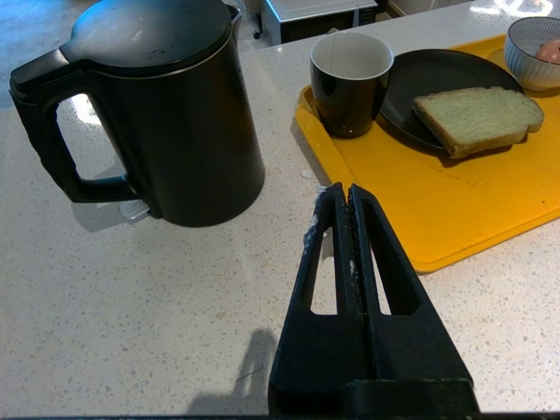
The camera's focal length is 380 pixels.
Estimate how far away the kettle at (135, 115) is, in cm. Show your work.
Real size ~ 16.8 cm
Endpoints: (27, 133), (247, 98)
Apparent size = sqrt((247 - 27)**2 + (133 - 98)**2) = 223 px
Distance = focal length * real size / apparent size = 380 * 16.8 / 223 = 28.6 cm
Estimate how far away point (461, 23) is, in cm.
63.3
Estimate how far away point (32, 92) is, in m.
0.256
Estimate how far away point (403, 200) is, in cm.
42.2
